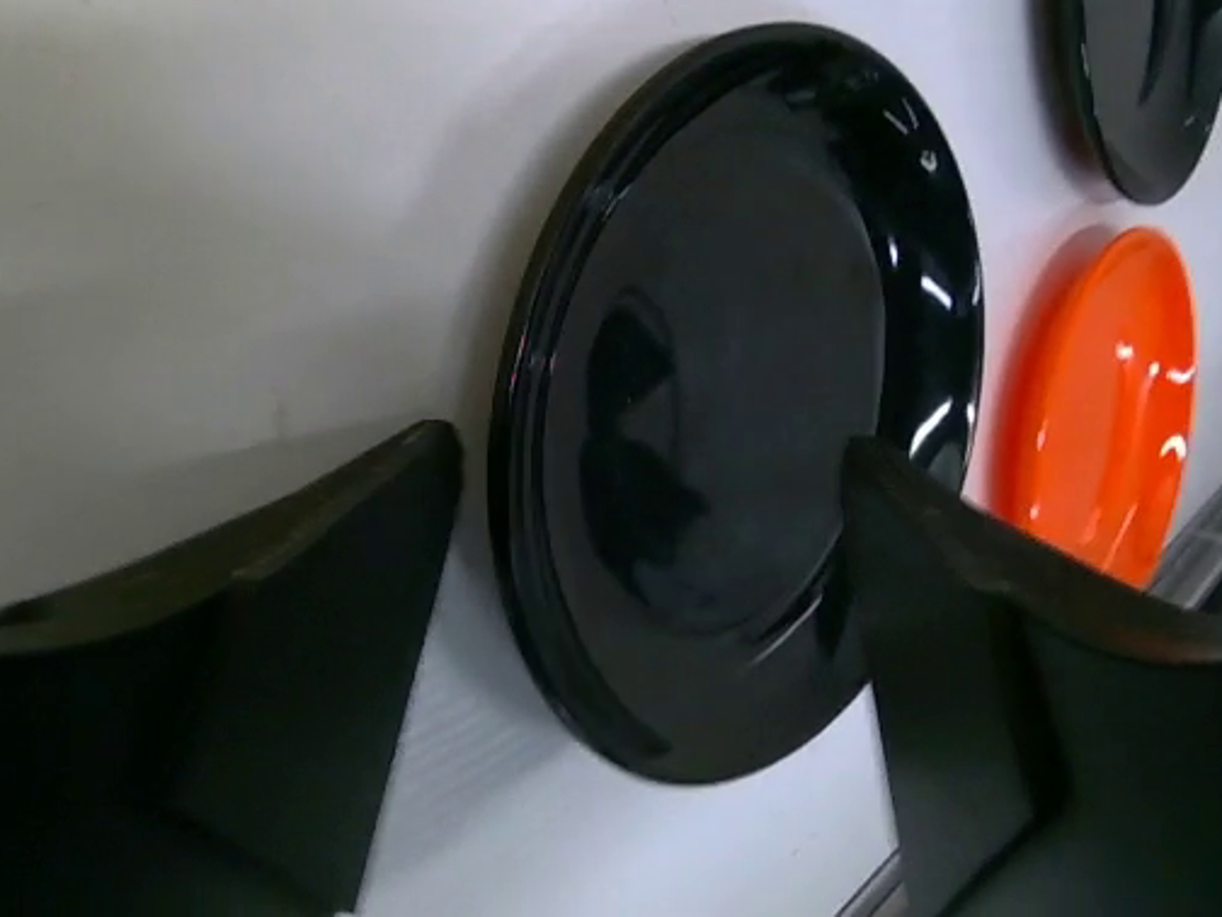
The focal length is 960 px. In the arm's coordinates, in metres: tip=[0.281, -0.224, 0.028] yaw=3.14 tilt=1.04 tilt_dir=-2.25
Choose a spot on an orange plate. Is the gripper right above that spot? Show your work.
Orange plate: at (1094, 445)
Going straight down, the gripper lands at: (579, 435)
Error right in the image ≈ 0.252 m
Error up in the image ≈ -0.050 m
Image right, in the arm's axes = (cos(yaw), sin(yaw)) = (cos(3.14), sin(3.14)) = (-1.000, 0.002)
Image up, in the arm's axes = (-sin(yaw), cos(yaw)) = (-0.002, -1.000)
Move = error right × image right + error up × image up = 0.252 × (-1.000, 0.002) + (-0.050) × (-0.002, -1.000) = (-0.252, 0.051) m
Goal = tip + move = (0.281, -0.224) + (-0.252, 0.051) = (0.029, -0.173) m
Distance to move = √((-0.252)² + 0.051²) = 0.257 m
Lined up (within 0.02 m)? 0.257 ≥ 0.02, so no
